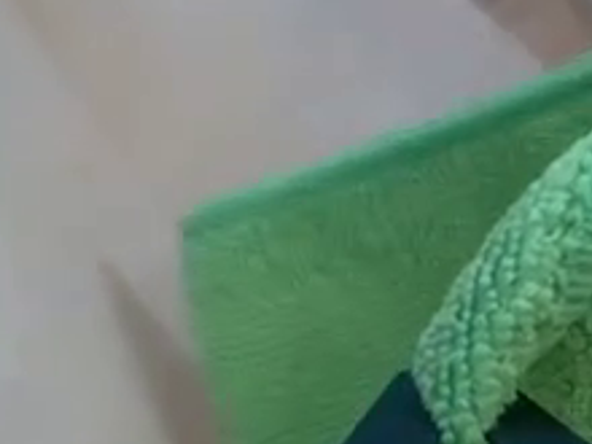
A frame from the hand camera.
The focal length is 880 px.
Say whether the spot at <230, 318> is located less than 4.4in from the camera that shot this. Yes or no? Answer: no
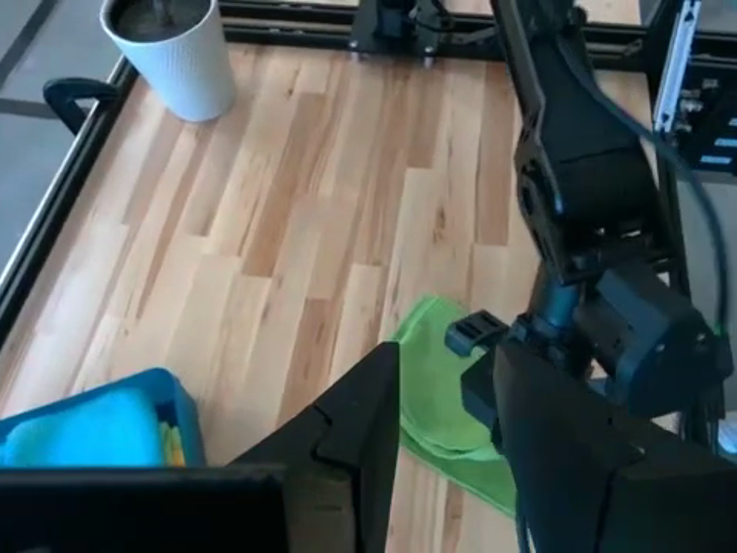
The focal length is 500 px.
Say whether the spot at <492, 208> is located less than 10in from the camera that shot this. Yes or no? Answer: no
